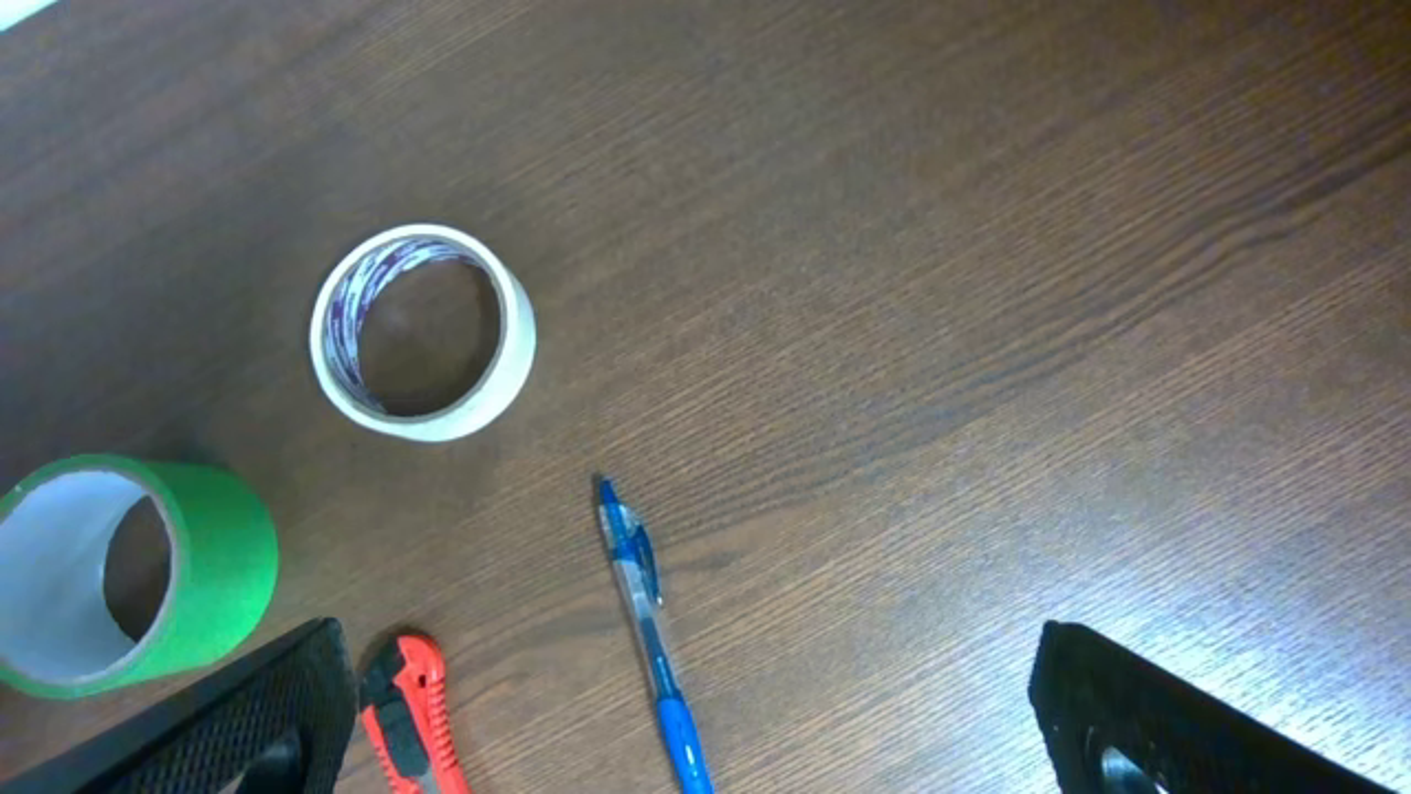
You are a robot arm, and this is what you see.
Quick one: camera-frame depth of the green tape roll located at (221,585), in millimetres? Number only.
276

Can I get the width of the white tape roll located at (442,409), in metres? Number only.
0.090

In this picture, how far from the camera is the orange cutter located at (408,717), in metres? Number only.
0.282

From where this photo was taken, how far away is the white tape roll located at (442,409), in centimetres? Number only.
28.9

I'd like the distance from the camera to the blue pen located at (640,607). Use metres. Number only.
0.288

